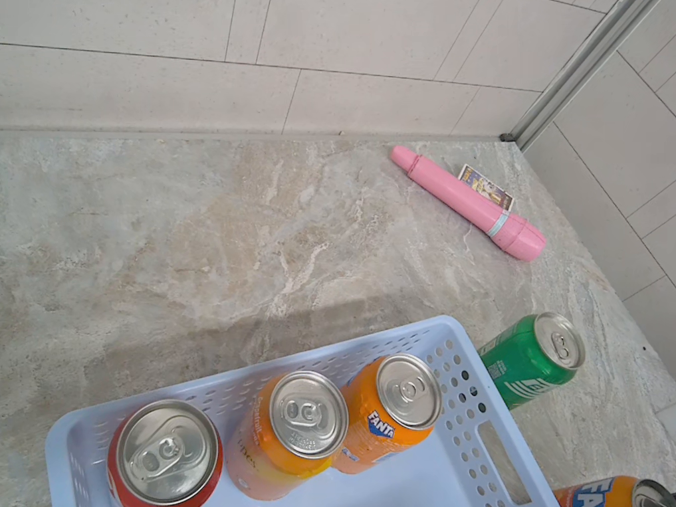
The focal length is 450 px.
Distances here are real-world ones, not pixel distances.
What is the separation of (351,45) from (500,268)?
0.32 meters

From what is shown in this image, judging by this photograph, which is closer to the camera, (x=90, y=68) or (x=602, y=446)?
(x=90, y=68)

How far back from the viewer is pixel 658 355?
26.61 inches

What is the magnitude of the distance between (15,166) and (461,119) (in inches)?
24.30

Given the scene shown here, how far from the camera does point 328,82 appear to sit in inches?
23.09

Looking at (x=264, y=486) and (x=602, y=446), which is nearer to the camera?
(x=264, y=486)

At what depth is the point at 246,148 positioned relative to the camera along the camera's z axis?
21.27 inches

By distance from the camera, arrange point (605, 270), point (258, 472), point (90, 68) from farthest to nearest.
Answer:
point (605, 270)
point (90, 68)
point (258, 472)

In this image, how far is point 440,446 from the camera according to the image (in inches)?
16.42

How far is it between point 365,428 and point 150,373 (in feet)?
0.60

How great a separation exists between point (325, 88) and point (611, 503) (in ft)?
1.66

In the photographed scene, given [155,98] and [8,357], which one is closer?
[8,357]

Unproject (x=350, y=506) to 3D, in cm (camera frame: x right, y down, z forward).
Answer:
(1.0, 19.8, 35.3)

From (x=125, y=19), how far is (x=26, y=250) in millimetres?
222

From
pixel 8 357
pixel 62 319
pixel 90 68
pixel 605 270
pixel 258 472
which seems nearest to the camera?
pixel 258 472

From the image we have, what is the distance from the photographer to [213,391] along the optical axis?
298 mm

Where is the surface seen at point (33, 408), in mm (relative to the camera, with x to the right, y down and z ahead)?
(-226, 108, 305)

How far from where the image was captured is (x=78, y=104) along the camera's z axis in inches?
18.41

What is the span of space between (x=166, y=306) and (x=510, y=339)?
31.2cm

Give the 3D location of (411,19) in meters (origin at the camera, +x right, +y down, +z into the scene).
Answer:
(0.085, -0.257, 0.572)

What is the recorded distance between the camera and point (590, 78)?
74.9 cm

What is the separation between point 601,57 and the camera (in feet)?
2.41

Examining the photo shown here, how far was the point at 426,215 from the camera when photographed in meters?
0.60
